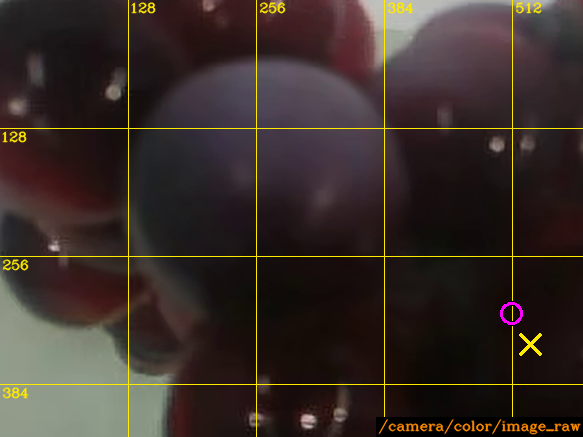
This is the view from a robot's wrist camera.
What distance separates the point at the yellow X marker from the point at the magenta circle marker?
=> Roughly 0.4 centimetres.
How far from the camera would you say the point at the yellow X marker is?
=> 8.3 centimetres.
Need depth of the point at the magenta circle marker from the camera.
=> The camera is 8.6 centimetres from the point at the magenta circle marker.
